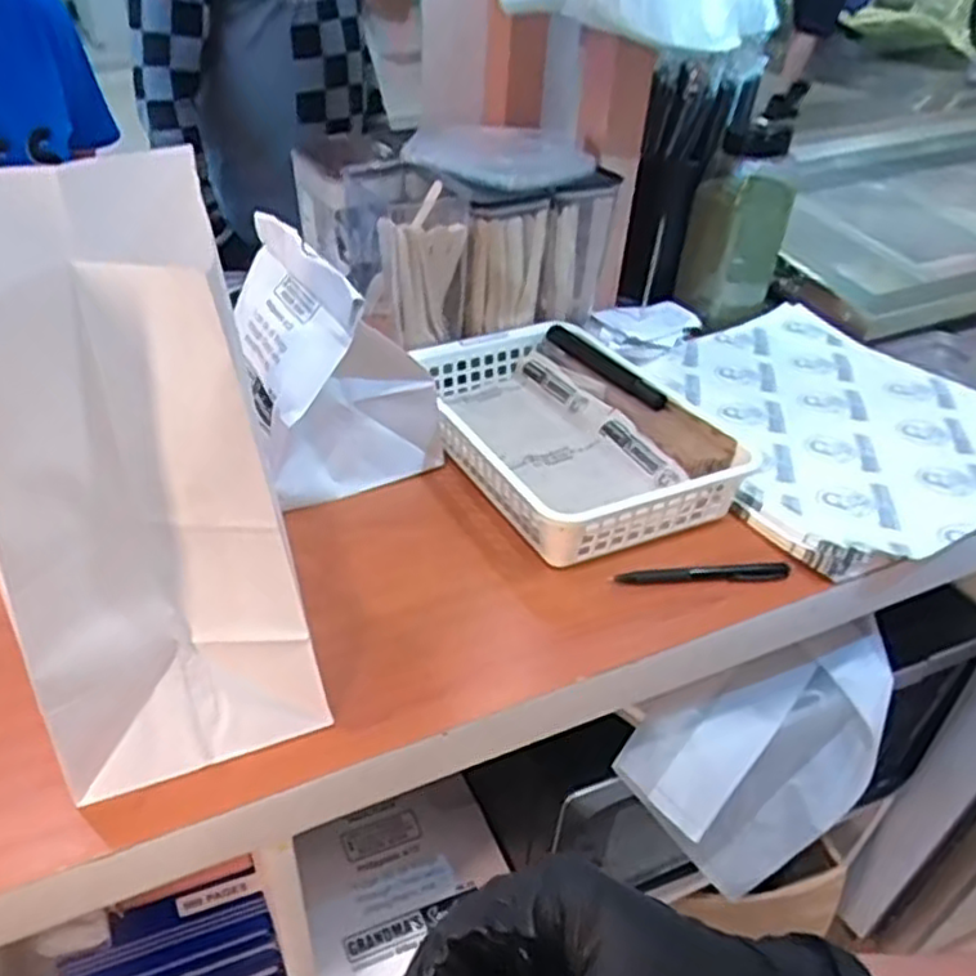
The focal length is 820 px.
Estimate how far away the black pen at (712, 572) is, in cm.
61.4
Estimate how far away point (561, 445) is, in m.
0.697
